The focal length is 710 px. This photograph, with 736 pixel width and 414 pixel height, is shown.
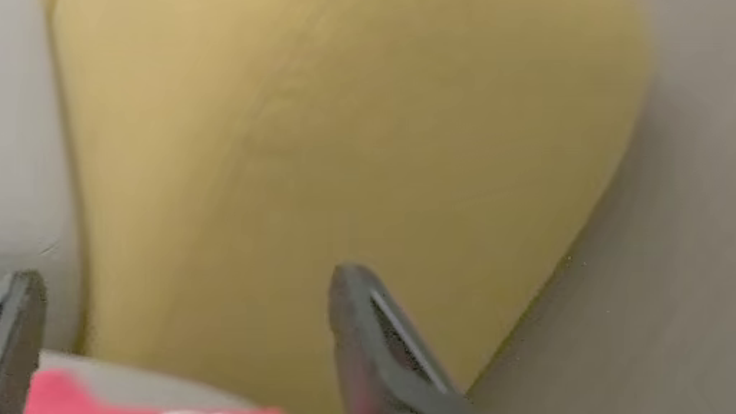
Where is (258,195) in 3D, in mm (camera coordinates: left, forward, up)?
(67, 442, 7)

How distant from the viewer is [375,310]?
99 millimetres

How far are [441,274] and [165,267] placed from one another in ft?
0.62

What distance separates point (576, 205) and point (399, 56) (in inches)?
7.07

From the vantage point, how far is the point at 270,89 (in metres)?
0.43

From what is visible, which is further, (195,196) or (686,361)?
(686,361)

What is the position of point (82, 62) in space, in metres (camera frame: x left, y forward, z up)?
(0.344, 0.823, 0.181)

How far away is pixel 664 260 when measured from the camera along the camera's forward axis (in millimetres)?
546

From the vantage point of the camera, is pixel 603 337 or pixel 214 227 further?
pixel 603 337

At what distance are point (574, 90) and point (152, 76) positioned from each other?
0.998 ft

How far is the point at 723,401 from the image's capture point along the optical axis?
493 millimetres

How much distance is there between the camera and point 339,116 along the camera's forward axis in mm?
434

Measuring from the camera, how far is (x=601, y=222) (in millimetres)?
589

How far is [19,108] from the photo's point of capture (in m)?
0.65

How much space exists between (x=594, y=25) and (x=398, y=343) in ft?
1.41

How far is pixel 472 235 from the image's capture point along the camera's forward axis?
510 millimetres

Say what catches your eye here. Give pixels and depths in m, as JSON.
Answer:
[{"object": "yellow backrest", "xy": [319, 62], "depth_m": 0.421}]
